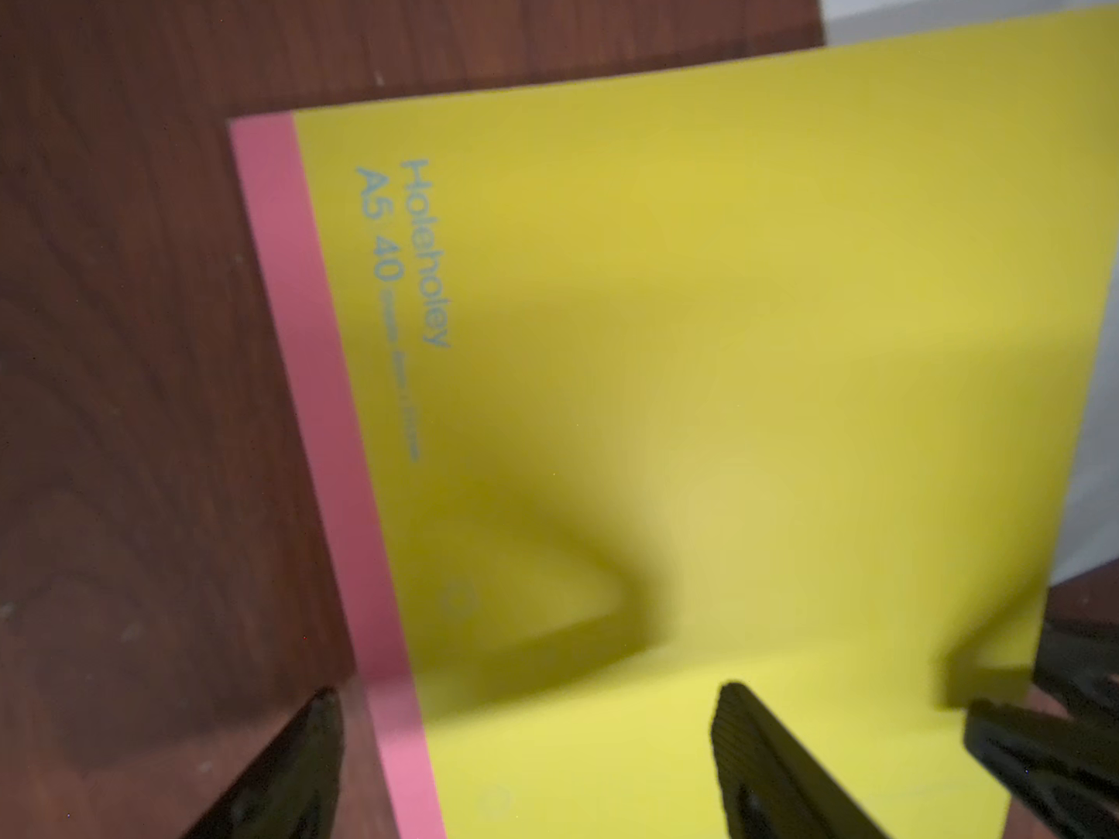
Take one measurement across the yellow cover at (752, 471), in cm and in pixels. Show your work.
True size ≈ 15.7 cm
Endpoints: (326, 526), (1079, 429)
Apparent size = sqrt((1079 - 326)^2 + (526 - 429)^2) = 759 px
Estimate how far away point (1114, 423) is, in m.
0.11
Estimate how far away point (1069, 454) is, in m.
0.11
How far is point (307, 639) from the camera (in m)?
0.10
